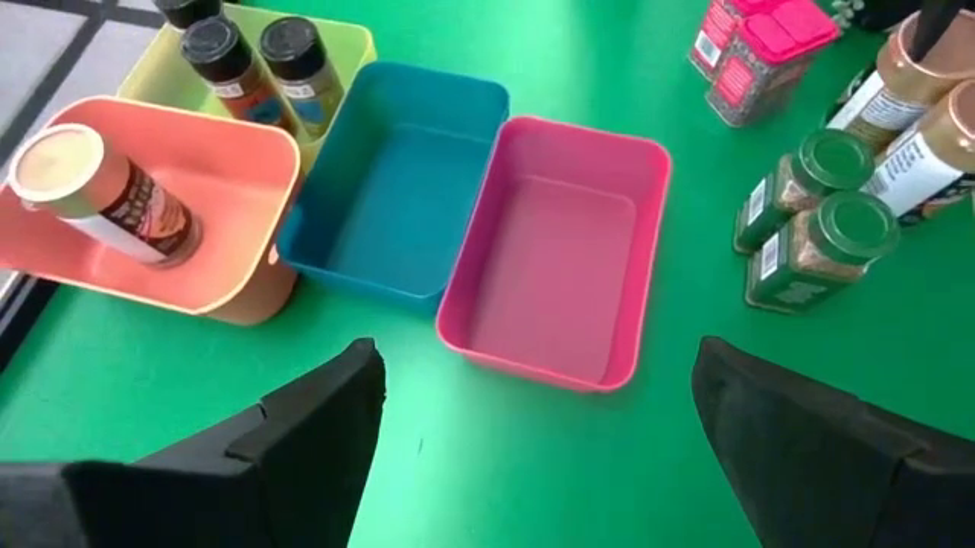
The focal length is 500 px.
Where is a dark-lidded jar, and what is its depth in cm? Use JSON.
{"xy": [827, 168], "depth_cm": 29.8}
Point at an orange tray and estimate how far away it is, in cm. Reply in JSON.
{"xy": [224, 162], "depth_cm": 41.3}
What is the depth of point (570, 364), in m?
0.364
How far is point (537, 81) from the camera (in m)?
0.471
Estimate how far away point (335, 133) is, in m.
0.379
